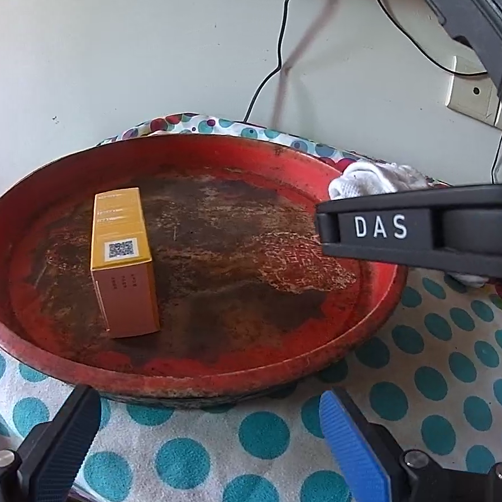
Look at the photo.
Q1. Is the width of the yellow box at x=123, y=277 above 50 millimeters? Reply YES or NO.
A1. NO

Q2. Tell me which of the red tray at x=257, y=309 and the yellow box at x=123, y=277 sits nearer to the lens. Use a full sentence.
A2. Comparing the red tray at x=257, y=309 and the yellow box at x=123, y=277, the smaller distance from the camera belongs to the yellow box.

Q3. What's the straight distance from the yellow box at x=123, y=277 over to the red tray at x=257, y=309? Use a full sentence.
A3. The Euclidean distance from the yellow box at x=123, y=277 to the red tray at x=257, y=309 measures 8.7 centimeters.

